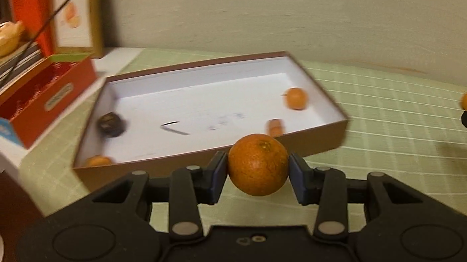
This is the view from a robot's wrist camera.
Prompt: how wide the small orange fruit at pixel (296, 98) is?
Response: 0.034 m wide.

Prompt: Distance from the red box at pixel (49, 100) to the dark round fruit at pixel (112, 125)?
Response: They're about 0.165 m apart.

Prompt: The small orange fruit at pixel (296, 98) from the big orange at pixel (258, 164), distance?
Response: About 0.229 m apart.

Prompt: I need to know which of the dark round fruit at pixel (112, 125) and the big orange at pixel (258, 164) is farther from the camera.
Response: That's the dark round fruit.

